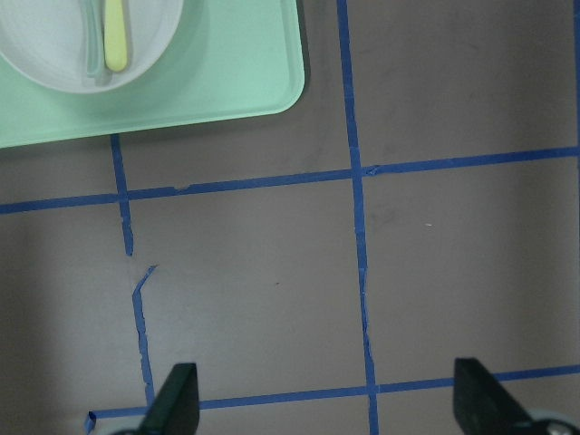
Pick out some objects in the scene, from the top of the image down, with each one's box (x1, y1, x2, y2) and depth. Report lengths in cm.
1. white plate: [0, 0, 183, 93], 41.5 cm
2. light green tray: [0, 0, 304, 148], 41.7 cm
3. yellow utensil handle: [104, 0, 128, 72], 40.7 cm
4. pale green utensil handle: [82, 0, 104, 78], 41.3 cm

